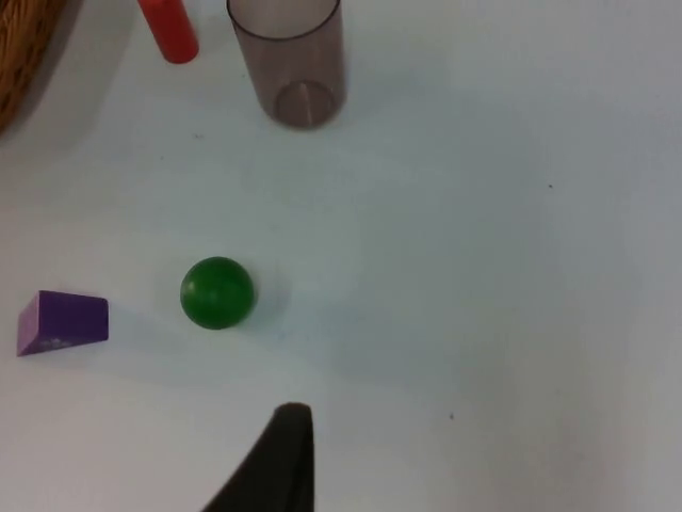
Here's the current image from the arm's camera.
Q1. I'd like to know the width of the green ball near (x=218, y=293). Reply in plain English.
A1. A gripper closing on the green ball near (x=218, y=293) needs an opening of about 4.4 centimeters.

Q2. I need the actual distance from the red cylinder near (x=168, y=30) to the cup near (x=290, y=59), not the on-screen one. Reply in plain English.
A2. distance from the red cylinder near (x=168, y=30) to the cup near (x=290, y=59) is roughly 13.1 centimeters

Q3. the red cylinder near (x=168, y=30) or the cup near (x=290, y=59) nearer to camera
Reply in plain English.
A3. When the red cylinder near (x=168, y=30) and the cup near (x=290, y=59) are compared by distance to the camera, the closer is the cup.

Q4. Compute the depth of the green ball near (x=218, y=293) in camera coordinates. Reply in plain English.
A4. The green ball near (x=218, y=293) appears at a camera distance of 38.3 centimeters.

